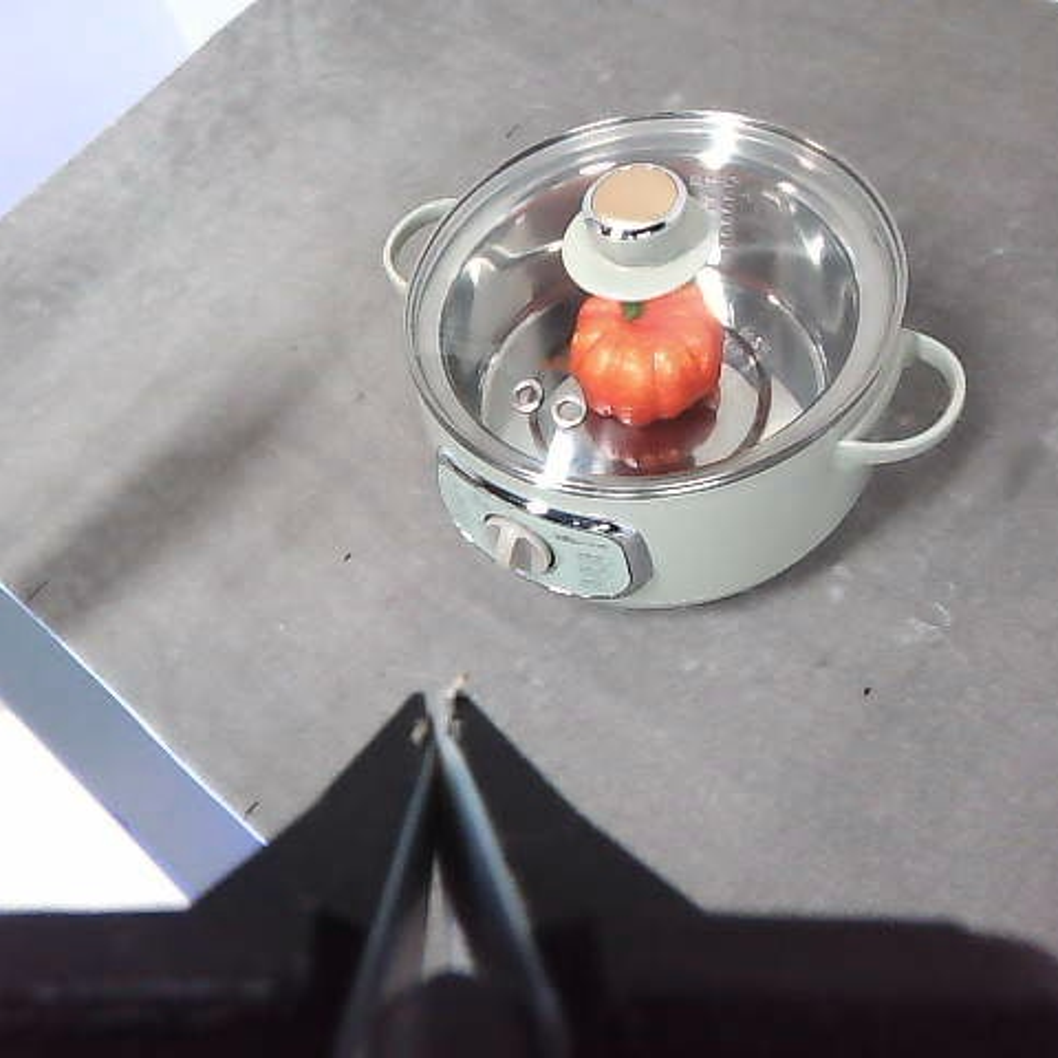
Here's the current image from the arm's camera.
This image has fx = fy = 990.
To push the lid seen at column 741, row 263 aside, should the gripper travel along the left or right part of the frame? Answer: right
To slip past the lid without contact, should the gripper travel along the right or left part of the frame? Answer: left
